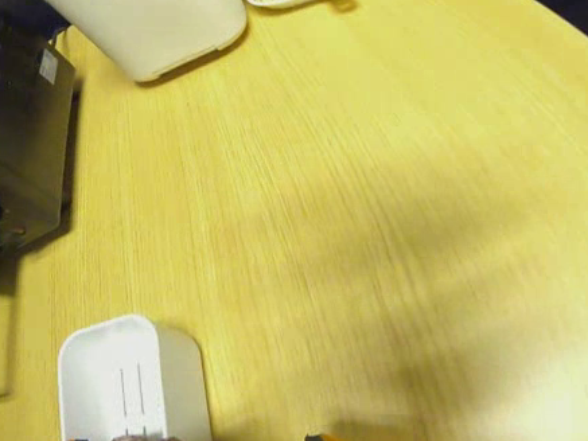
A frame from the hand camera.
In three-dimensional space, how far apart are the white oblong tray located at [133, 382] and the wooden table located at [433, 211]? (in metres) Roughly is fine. It's about 0.20 m.
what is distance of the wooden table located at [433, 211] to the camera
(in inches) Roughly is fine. 9 in or so.
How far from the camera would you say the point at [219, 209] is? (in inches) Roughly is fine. I'd estimate 11 in.
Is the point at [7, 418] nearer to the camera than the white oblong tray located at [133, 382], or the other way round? The white oblong tray located at [133, 382] is nearer.
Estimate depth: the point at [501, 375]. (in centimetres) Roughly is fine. It's 18 cm away.
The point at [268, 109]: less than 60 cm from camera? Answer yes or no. Yes.
